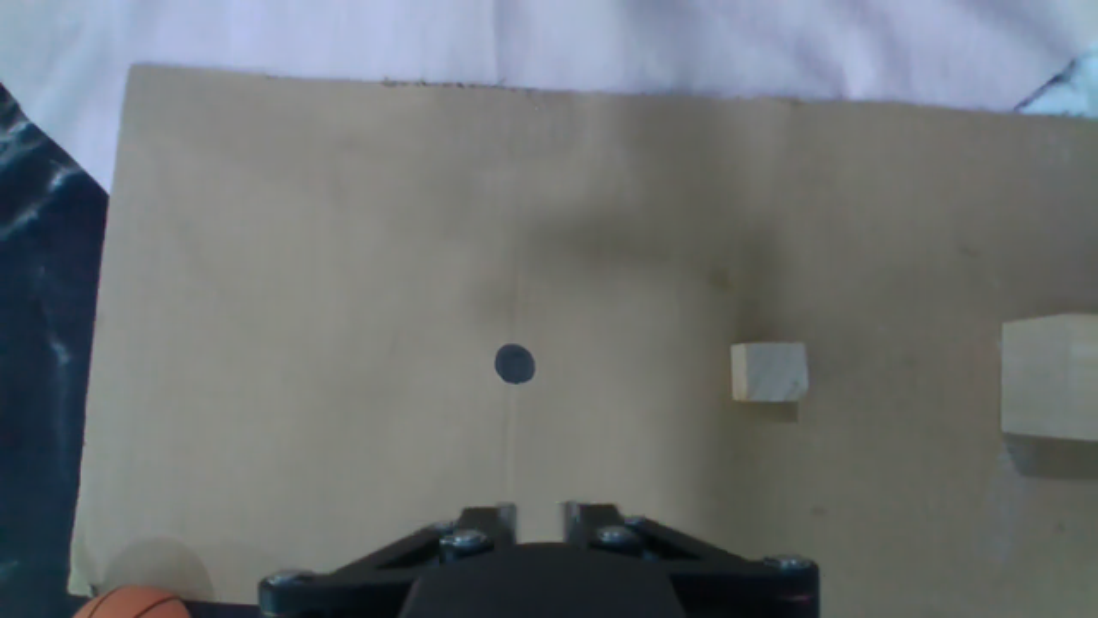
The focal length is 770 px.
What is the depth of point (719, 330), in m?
0.428
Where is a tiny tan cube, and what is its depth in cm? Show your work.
Position in the image: (767, 371)
Edge pixels: (731, 372), (807, 372)
Size in the image = 807 - 731 = 76 px
Actual size ~ 3.8 cm
Depth = focal length * actual size / size in the image = 770 * 3.8 / 76 = 38.5 cm
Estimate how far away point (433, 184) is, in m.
0.437
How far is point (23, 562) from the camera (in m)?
0.415
